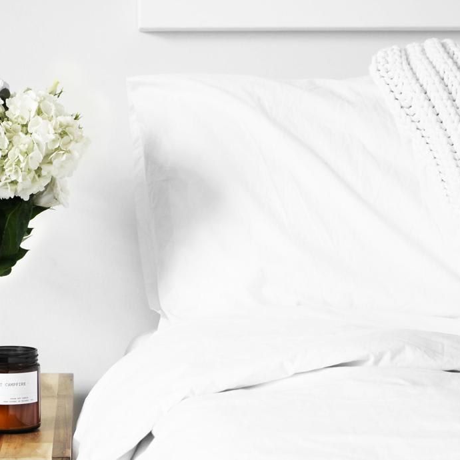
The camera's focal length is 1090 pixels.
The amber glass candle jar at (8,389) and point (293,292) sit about 0.4 m from each other.
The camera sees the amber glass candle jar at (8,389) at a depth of 1.2 m.
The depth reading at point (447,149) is 1.3 m.
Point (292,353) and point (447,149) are 0.4 m apart.
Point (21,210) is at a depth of 1.3 m.
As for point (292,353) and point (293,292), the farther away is point (293,292).
